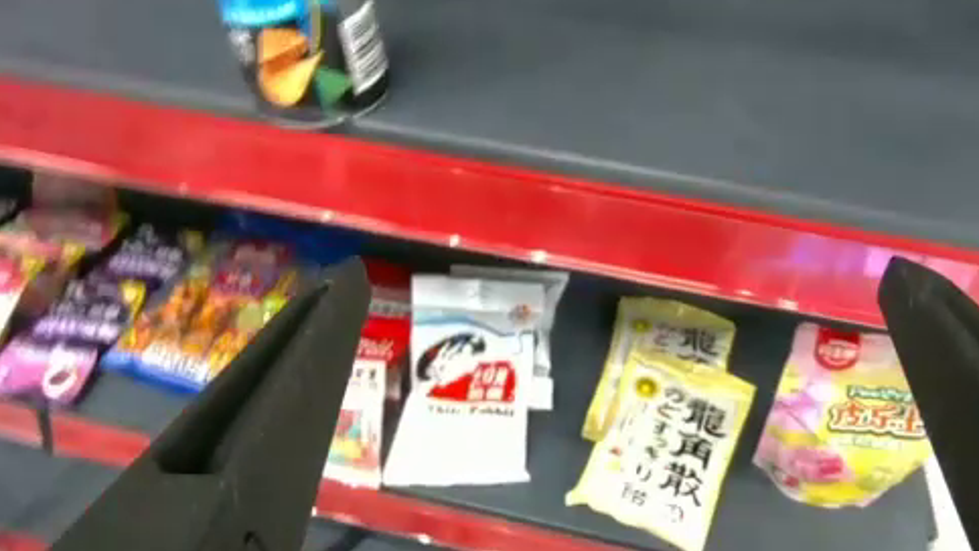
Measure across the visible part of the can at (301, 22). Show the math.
Actual size ≈ 5.9 cm
Endpoints: (229, 44), (373, 2)
Size in the image = √((373 - 229)² + (44 - 2)²) = 150 px
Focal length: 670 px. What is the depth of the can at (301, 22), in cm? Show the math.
Depth = focal length · actual size / size in the image = 670 · 5.9 / 150 = 26.4 cm
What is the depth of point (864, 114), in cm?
33.0
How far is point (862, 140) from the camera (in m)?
0.32
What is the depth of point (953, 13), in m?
0.41
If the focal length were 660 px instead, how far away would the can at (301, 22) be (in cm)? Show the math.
Depth = focal length · actual size / size in the image = 660 · 5.9 / 150 = 26.0 cm
